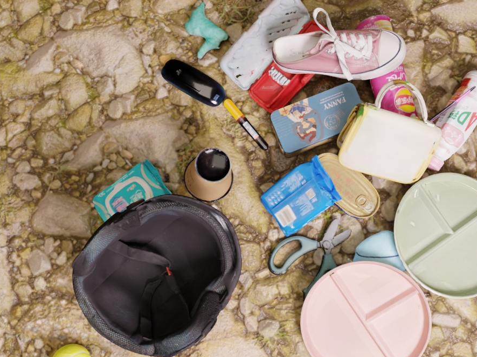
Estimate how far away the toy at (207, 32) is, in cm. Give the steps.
Edges: (191, 12), (218, 48)
True span across the view ≈ 8.7 cm
Span in pixels = √((218 - 191)² + (48 - 12)²) = 45 px
Focal length ≈ 490 px
Depth = focal length × true span / span in pixels = 490 × 8.7 / 45 = 94.7 cm
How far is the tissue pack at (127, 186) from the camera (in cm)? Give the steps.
Edges: (95, 209), (160, 175)
True span across the view ≈ 13.6 cm
Span in pixels = √((160 - 95)² + (209 - 175)²) = 73 px
Depth = focal length × true span / span in pixels = 490 × 13.6 / 73 = 91.3 cm
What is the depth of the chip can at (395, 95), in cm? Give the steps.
Edges: (371, 16), (400, 113)
True span across the view ≈ 19.2 cm
Span in pixels = √((400 - 371)² + (113 - 16)²) = 101 px
Depth = focal length × true span / span in pixels = 490 × 19.2 / 101 = 93.1 cm
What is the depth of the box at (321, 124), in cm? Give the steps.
Edges: (276, 136), (361, 102)
True span across the view ≈ 17.2 cm
Span in pixels = √((361 - 276)² + (136 - 102)²) = 92 px
Depth = focal length × true span / span in pixels = 490 × 17.2 / 92 = 91.6 cm
